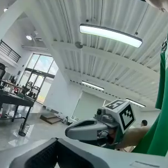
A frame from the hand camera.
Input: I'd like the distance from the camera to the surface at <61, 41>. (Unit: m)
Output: 2.51
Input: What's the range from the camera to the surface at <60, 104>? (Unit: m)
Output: 4.55
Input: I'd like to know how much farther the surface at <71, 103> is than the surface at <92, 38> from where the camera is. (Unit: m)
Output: 2.48
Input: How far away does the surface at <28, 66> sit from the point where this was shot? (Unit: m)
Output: 4.68
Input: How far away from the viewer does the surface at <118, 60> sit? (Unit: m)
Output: 2.38
